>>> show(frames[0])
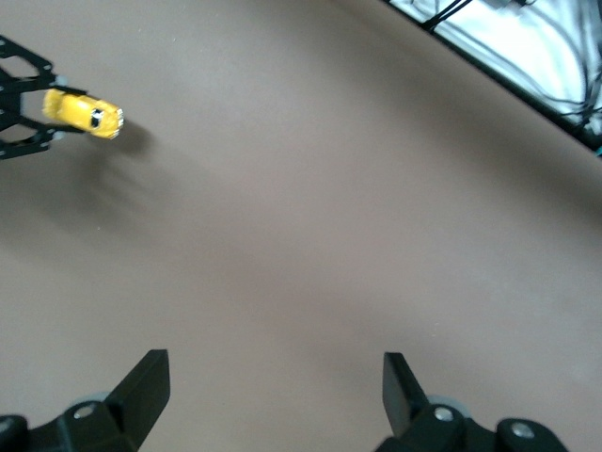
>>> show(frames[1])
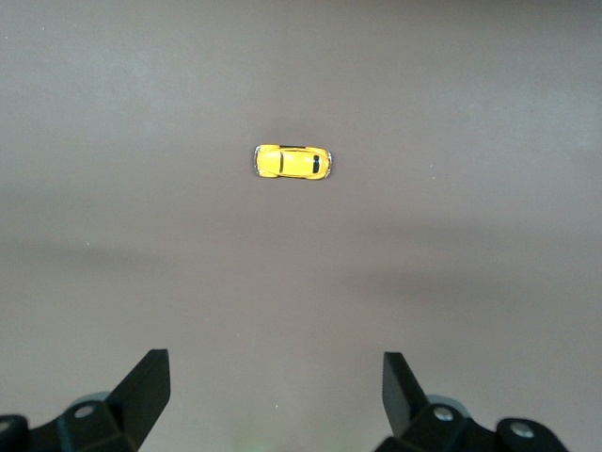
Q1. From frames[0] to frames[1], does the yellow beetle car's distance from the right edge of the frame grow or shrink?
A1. shrink

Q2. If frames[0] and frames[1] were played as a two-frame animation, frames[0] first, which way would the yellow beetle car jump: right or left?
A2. right

